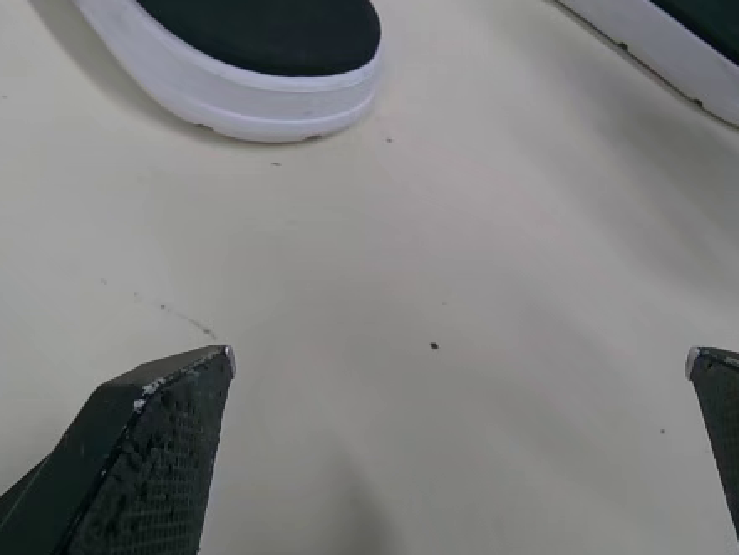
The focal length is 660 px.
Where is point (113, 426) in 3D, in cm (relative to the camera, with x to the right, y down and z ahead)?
(-2.6, 1.5, 6.8)

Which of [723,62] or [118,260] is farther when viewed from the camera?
[723,62]

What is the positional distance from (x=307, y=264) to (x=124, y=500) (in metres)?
0.11

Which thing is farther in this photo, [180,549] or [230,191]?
[230,191]

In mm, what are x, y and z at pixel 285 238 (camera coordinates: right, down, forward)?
(-21, -10, 172)

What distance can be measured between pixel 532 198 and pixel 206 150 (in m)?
0.10

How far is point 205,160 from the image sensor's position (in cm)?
18.0

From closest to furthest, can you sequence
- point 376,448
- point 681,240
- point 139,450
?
point 139,450, point 376,448, point 681,240

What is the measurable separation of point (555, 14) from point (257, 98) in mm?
200

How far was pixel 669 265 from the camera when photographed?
22.1 cm

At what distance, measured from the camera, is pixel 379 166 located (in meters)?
0.20

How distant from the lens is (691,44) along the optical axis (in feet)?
0.94

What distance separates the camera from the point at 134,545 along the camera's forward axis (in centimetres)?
6.6

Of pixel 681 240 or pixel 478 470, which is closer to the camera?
pixel 478 470

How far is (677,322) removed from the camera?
20.3 cm

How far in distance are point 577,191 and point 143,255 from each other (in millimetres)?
148

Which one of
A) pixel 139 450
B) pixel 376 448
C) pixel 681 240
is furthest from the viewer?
pixel 681 240

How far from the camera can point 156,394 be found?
0.07 m

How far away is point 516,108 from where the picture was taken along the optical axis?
25.4cm

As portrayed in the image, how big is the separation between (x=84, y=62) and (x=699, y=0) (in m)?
0.27

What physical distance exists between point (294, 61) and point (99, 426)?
139 mm

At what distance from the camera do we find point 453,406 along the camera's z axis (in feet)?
0.52

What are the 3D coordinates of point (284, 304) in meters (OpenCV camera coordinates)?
(-0.020, 0.007, 0.160)
